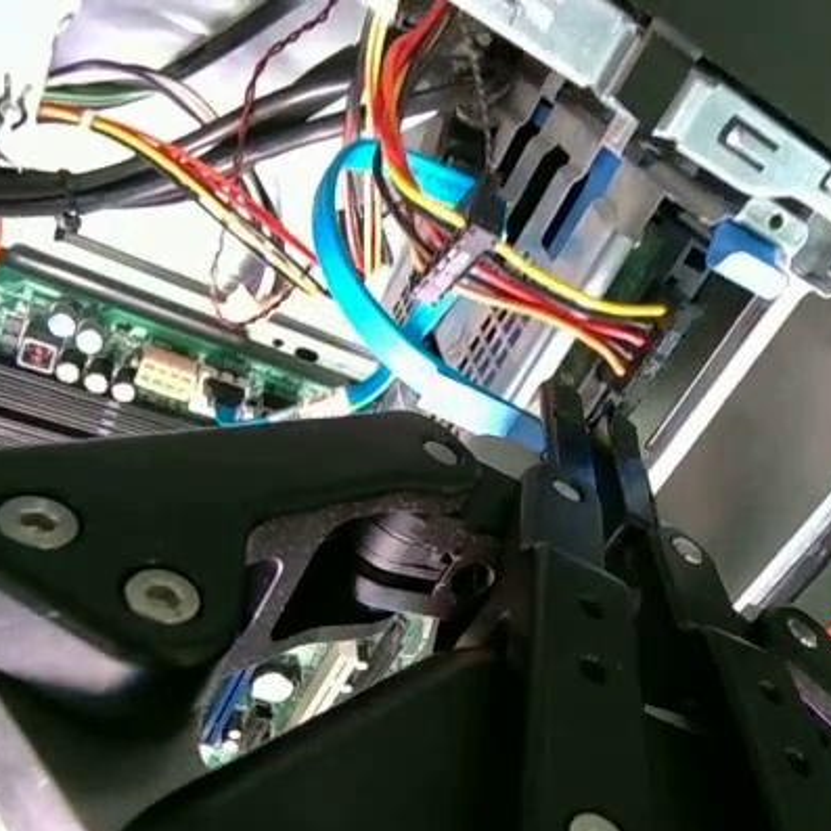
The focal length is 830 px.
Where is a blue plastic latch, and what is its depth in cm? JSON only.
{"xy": [744, 256], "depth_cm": 16.5}
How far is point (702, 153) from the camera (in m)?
0.144
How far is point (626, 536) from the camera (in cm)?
13.1
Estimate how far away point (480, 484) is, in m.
0.116
